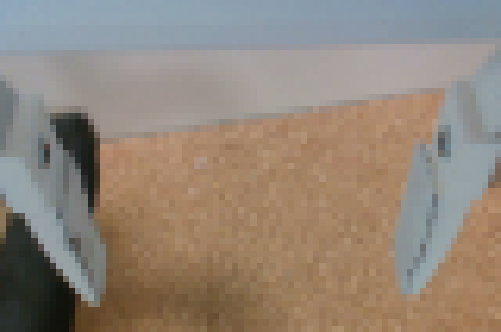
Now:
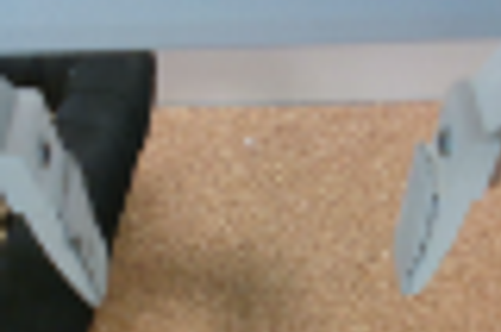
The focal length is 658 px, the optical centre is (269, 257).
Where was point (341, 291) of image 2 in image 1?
[294, 294]
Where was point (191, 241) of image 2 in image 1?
[155, 264]
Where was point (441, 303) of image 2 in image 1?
[382, 295]
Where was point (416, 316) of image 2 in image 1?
[361, 309]
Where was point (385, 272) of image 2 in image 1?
[331, 272]
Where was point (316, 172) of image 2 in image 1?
[263, 185]
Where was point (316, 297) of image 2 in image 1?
[272, 302]
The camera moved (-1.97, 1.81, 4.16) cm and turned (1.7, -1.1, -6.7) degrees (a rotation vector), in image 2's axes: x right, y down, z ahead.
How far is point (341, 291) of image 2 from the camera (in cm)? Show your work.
Same point in image 1: (294, 294)
Lens distortion: small
Corrected for the turn = (294, 294) rotated by (-1.7, 1.1, 6.7) degrees = (301, 317)
Disparity in x = 301 - 341 = -40 px
Pixels from centre = 301 - 269 = 32 px
Depth = (focal length * move right - pixels from centre * move ahead) / disparity = (658 * (-1.97) - 32 * 4.16) / (-40) = (-1296.26 - 133.12) / (-40) = -1429.38 / (-40) = 35.7 cm
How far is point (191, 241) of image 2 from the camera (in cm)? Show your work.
Same point in image 1: (155, 264)
Lens distortion: small
Corrected for the turn = (155, 264) rotated by (-1.7, 1.1, 6.7) degrees = (167, 271)
Disparity in y = 271 - 241 = 30 px
Pixels from centre = 271 - 257 = 14 px
Depth = (focal length * move down - pixels from centre * move ahead) / disparity = (658 * 1.81 - 14 * 4.16) / 30 = (1190.98 - 58.24) / 30 = 1132.74 / 30 = 37.8 cm
